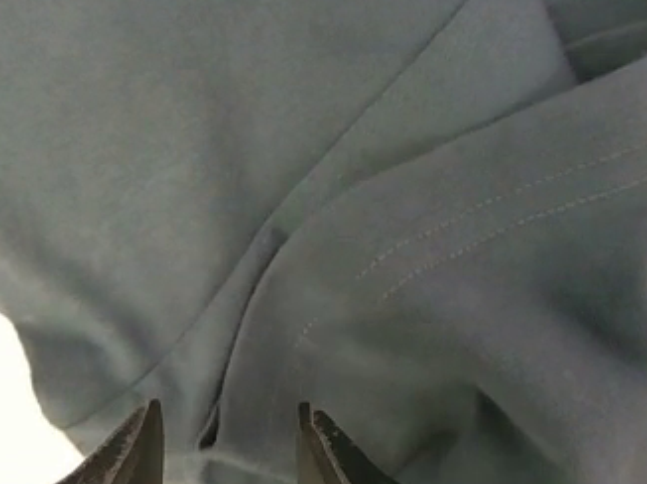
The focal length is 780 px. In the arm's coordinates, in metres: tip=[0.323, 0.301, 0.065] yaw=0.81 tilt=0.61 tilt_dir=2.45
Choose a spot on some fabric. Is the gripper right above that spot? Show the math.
Fabric: pixel (463, 149)
Spot straight below the gripper: (231, 398)
Gap right in the image ≈ 0.044 m
Gap up in the image ≈ 0.052 m
Image right, in the arm's axes = (cos(yaw), sin(yaw)) = (cos(0.81), sin(0.81)) = (0.689, 0.724)
Image up, in the arm's axes = (-sin(yaw), cos(yaw)) = (-0.724, 0.689)
Move = gap right × image right + gap up × image up = 0.044 × (0.689, 0.724) + 0.052 × (-0.724, 0.689) = (-0.007, 0.068) m
Target = tip + move = (0.323, 0.301) + (-0.007, 0.068) = (0.316, 0.369) m
Distance to move = √((-0.007)² + 0.068²) = 0.068 m
Lined up (within 0.02 m)? 0.068 ≥ 0.02, so no
